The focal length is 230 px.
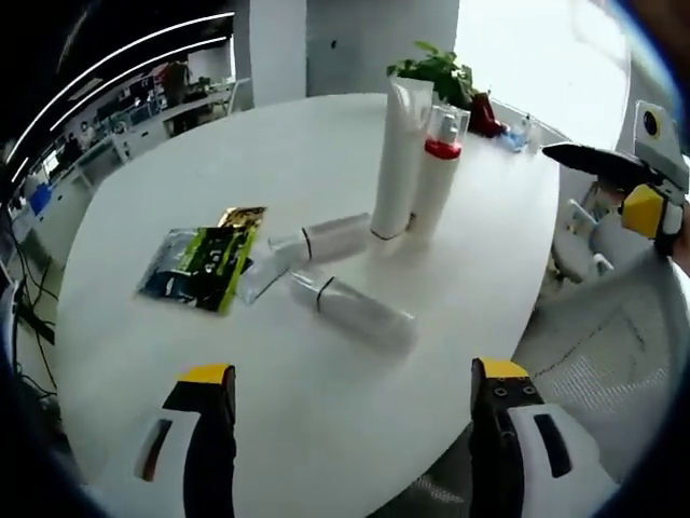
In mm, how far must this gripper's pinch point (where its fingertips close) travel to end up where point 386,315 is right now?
66

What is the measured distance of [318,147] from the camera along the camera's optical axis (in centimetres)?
46.5

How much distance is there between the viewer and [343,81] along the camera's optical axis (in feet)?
7.95

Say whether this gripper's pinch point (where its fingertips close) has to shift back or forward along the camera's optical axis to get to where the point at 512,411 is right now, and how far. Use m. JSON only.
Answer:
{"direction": "back", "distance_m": 0.072}

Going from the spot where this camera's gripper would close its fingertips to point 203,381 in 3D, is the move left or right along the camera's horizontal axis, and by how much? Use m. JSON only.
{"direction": "left", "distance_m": 0.061}

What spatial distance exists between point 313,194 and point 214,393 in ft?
1.01

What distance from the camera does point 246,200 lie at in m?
0.33

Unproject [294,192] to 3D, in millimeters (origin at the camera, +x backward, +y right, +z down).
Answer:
(-339, -86, -103)

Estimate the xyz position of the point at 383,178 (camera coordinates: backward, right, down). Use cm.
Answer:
(-18.5, 2.9, -6.8)

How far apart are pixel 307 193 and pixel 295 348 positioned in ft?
0.77

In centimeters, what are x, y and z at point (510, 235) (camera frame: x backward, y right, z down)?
(-30.5, 26.3, -3.8)

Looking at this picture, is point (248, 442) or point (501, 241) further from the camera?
point (501, 241)

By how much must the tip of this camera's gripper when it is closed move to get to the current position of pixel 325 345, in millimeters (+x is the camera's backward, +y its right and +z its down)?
(-65, -19, 26)

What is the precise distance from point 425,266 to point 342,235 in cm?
10.2

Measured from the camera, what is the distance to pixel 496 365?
8.8 centimetres

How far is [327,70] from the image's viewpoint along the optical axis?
7.958ft

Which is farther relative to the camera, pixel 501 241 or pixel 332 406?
pixel 501 241

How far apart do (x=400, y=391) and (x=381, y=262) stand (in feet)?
0.46

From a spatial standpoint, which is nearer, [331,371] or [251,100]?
[331,371]

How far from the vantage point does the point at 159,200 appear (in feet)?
1.09

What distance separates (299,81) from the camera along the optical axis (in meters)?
2.19

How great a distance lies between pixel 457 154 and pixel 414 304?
0.511 feet

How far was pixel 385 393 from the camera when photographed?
0.536ft

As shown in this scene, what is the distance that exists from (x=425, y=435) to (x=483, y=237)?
0.893 ft

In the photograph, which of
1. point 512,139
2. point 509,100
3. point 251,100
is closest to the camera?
point 512,139

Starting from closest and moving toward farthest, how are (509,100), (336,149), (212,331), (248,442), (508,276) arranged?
1. (248,442)
2. (212,331)
3. (508,276)
4. (336,149)
5. (509,100)

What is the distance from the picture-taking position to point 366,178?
0.38 metres
